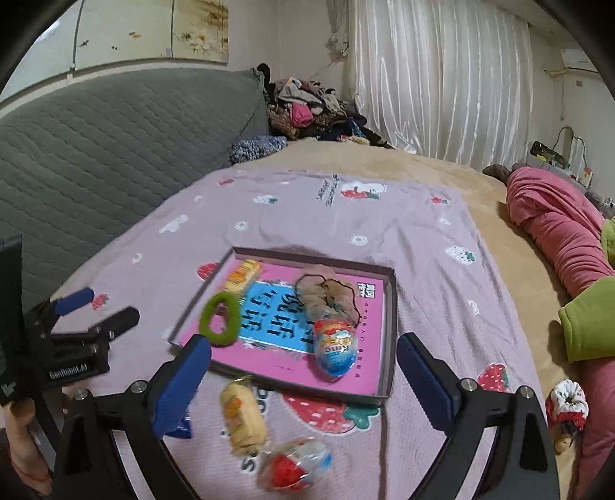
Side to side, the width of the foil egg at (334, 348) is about 5.1 cm.
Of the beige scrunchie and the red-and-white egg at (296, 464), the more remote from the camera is the beige scrunchie.
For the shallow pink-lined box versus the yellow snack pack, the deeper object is the yellow snack pack.
